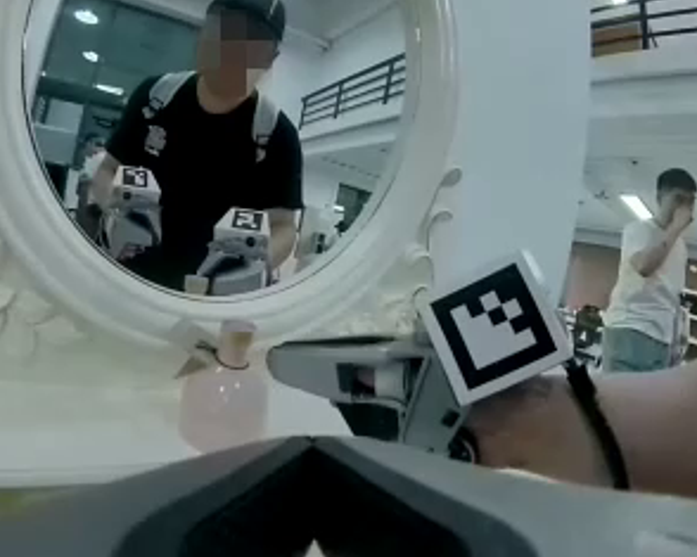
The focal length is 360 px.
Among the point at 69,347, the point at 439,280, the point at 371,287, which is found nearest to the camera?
the point at 69,347

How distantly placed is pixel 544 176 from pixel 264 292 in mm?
638

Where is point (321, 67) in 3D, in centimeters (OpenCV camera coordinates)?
(-2.8, -25.3, 38.8)

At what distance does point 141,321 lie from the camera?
0.954ft

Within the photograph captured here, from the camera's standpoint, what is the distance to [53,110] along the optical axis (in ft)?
0.778

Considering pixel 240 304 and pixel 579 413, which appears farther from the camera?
pixel 240 304

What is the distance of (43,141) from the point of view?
0.238 metres

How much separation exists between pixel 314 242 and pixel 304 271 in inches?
1.44

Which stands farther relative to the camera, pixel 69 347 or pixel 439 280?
pixel 439 280

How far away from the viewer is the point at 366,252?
1.442 ft

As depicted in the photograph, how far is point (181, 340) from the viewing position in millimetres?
316

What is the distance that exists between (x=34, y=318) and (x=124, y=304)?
0.279 feet

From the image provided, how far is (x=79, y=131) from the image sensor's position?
257 mm

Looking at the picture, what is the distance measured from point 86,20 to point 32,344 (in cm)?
30.9

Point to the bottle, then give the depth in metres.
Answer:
(224,389), 0.277 metres

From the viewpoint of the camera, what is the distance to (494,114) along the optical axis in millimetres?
541

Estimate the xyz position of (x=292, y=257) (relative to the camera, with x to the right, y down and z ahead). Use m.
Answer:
(-0.065, -0.025, 0.417)

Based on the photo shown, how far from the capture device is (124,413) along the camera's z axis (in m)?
0.277
